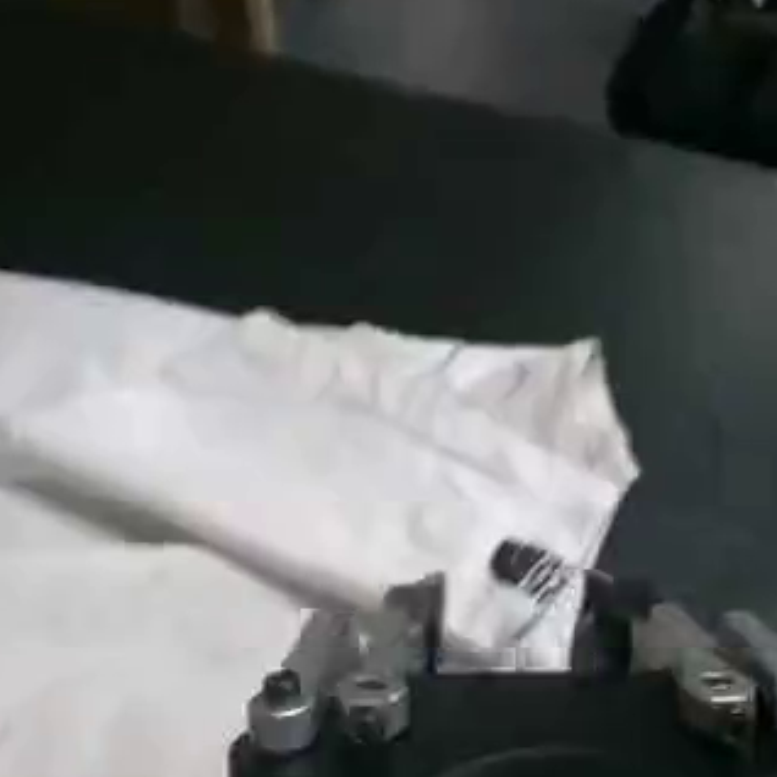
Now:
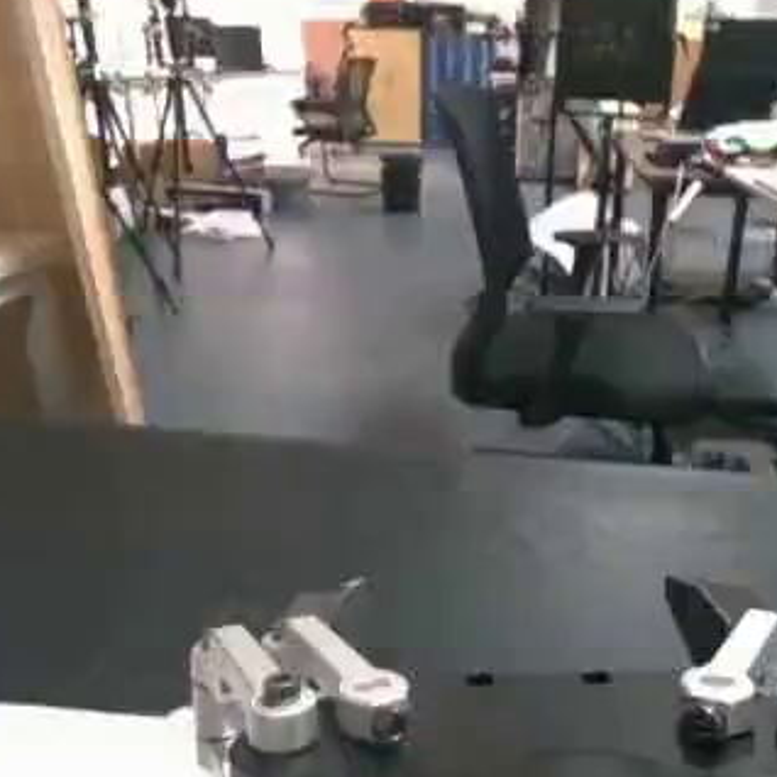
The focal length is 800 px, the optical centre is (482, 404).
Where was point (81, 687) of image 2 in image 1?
[226, 295]
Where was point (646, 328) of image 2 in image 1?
out of view
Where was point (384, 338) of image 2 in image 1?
[538, 52]
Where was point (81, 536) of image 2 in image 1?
[229, 159]
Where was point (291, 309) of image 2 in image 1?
[444, 5]
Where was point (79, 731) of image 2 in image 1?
[223, 331]
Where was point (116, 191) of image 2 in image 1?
out of view
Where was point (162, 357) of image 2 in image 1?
[306, 41]
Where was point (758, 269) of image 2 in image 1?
out of view
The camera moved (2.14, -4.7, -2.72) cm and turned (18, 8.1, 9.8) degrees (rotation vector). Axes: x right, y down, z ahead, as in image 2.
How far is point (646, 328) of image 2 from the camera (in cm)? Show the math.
In image 1: out of view, so can't triangulate
Estimated depth ≈ 175.9 cm
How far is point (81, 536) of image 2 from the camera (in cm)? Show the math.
In image 1: (229, 159)
Lens distortion: small
Without the rotation = (229, 159) rotated by (-18, -8.1, -9.8) degrees = (92, 467)
Shift in y = 467 - 536 = -69 px
Pixels from centre = 467 - 404 = 63 px
Depth = (focal length · move down - pixels from centre · move ahead) / shift = (800 · (-4.7) - 63 · (-2.72)) / (-69) = (-3760 - (-171.36)) / (-69) = -3588.64 / (-69) = 52.0 cm
